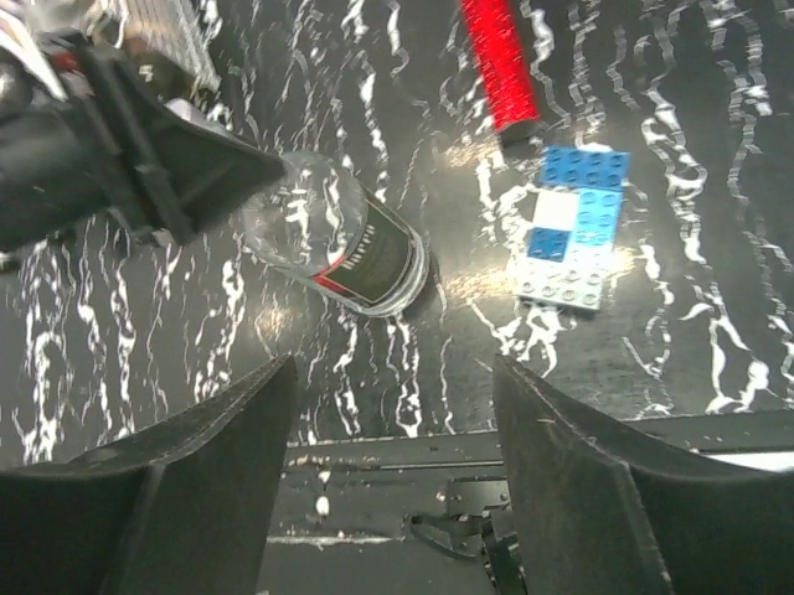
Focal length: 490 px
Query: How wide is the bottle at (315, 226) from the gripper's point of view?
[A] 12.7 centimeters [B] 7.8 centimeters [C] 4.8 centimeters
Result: [B]
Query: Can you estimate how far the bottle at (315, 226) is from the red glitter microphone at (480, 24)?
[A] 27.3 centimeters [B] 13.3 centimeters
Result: [A]
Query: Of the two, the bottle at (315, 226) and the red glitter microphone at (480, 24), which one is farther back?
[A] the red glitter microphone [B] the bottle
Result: [A]
